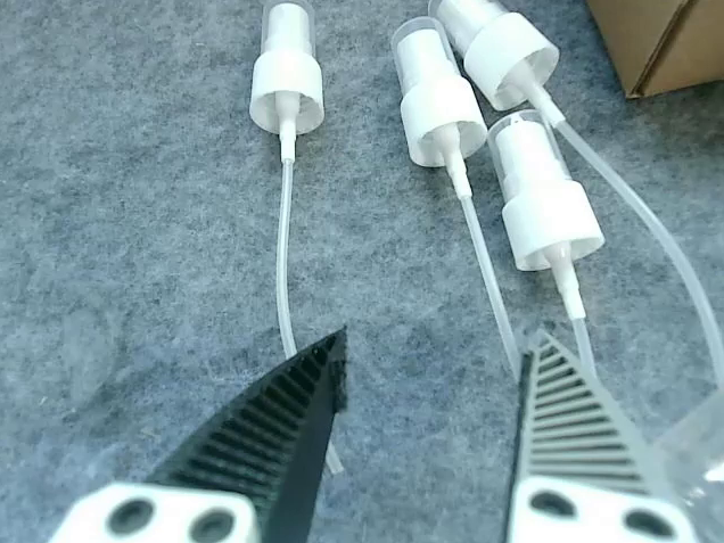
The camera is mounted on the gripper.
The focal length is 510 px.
Looking at the surface at x=114, y=19 and the surface at x=465, y=520, the camera sits closer to the surface at x=465, y=520.
Measured from the camera, the farther of the surface at x=54, y=210 and the surface at x=537, y=195 is the surface at x=54, y=210.
When the surface at x=615, y=219 and the surface at x=167, y=79 are compared by distance to the camera, the closer is the surface at x=615, y=219.
The segment joining the surface at x=54, y=210 and the surface at x=167, y=79 has a length of 0.06 m.
The camera depth at the surface at x=630, y=343 is 0.14 m.
